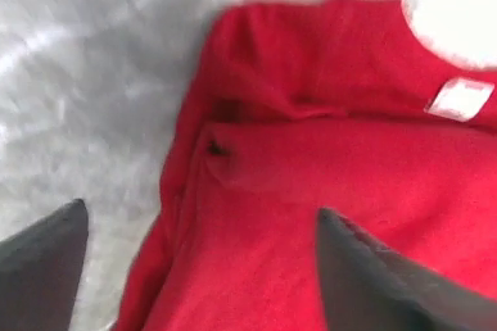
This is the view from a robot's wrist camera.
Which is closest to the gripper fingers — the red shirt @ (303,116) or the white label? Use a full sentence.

Of the two candidates, the red shirt and the white label, the one nearest the TCP is the red shirt.

